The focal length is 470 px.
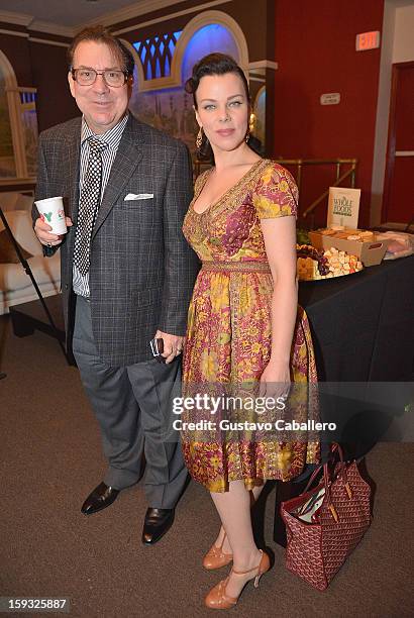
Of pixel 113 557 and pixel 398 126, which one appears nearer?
pixel 113 557

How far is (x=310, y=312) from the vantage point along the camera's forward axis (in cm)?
175

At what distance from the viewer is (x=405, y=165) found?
520 cm

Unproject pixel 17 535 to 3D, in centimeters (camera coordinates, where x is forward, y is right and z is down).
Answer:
(185, -74, 89)

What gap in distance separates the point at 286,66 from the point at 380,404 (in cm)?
459

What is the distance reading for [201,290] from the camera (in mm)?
1384

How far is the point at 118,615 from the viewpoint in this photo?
1.51 m

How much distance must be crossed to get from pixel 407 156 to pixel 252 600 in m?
4.90

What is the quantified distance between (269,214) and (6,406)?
2302 millimetres

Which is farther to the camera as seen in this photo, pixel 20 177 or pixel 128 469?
pixel 20 177

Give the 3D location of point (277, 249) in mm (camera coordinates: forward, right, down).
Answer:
(1211, 180, -151)

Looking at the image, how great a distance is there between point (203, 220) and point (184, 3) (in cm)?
618

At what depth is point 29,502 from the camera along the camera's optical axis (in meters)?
2.04

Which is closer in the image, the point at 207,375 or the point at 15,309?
the point at 207,375

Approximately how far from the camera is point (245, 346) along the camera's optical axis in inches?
52.2

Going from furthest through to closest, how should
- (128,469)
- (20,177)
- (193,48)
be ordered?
(20,177) > (193,48) > (128,469)

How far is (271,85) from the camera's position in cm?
571

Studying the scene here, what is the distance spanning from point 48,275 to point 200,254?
136 inches

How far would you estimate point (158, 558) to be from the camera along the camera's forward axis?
173 centimetres

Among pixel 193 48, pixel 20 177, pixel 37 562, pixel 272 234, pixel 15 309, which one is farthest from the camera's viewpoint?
pixel 20 177

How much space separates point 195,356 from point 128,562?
87 cm

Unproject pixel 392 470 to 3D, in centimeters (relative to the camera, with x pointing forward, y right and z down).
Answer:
(219, 86, 75)

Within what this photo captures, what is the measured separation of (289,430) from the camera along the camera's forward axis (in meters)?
1.44
